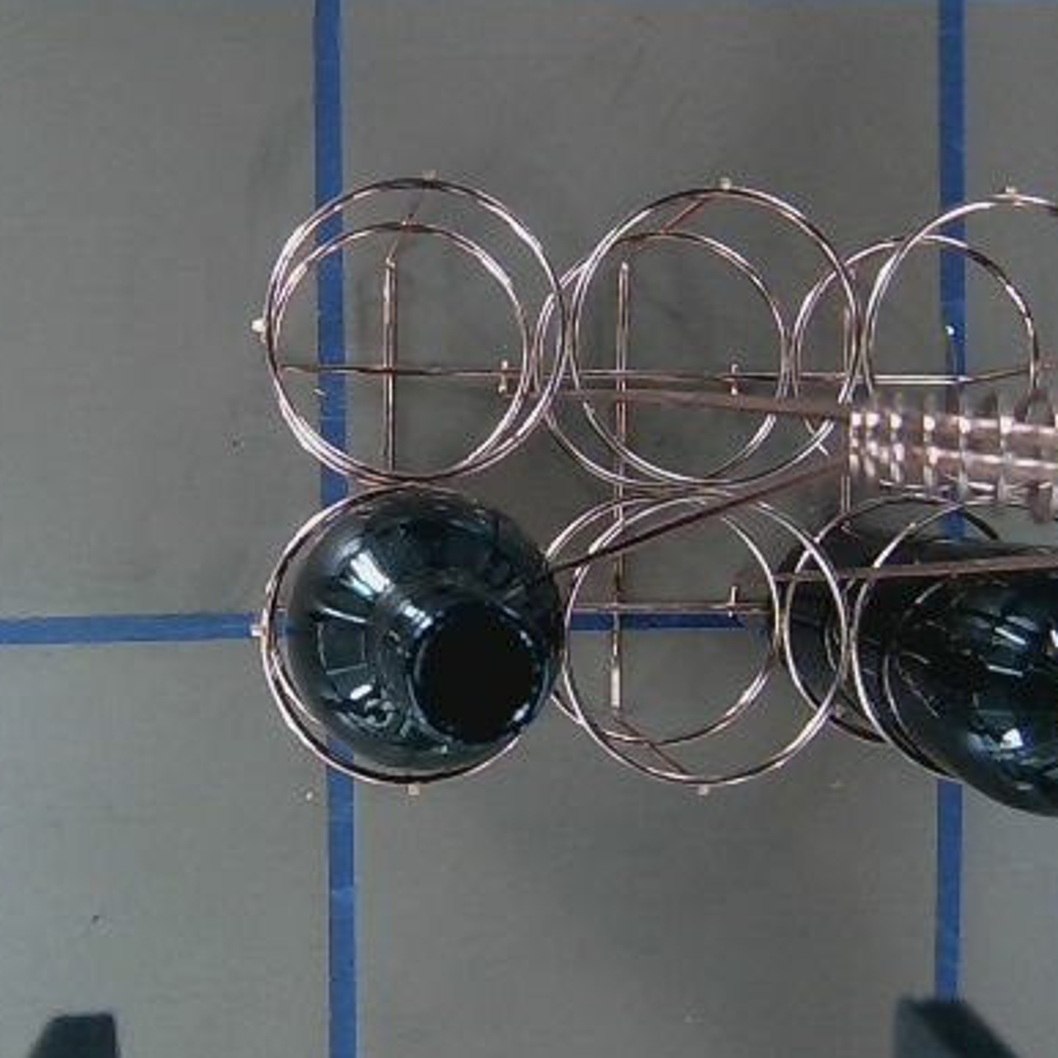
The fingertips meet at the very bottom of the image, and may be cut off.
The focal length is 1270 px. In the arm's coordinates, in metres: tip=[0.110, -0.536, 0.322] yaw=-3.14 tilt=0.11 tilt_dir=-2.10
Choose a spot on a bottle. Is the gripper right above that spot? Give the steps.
Bottle: pixel (417, 563)
Where the gripper would land: (392, 722)
Offset right in the picture ≈ -0.001 m
Offset up in the picture ≈ 0.060 m
Picture right, in the arm's axes = (cos(yaw), sin(yaw)) = (cos(-3.14), sin(-3.14)) = (-1.000, -0.002)
Picture up, in the arm's axes = (-sin(yaw), cos(yaw)) = (0.002, -1.000)
Move = offset right × picture right + offset up × picture up = -0.001 × (-1.000, -0.002) + 0.060 × (0.002, -1.000) = (0.001, -0.060) m
New position = tip + move = (0.110, -0.536) + (0.001, -0.060) = (0.111, -0.596) m
Distance to move = √(0.001² + (-0.060)²) = 0.060 m
Lined up (within 0.02 m)? 0.060 ≥ 0.02, so no
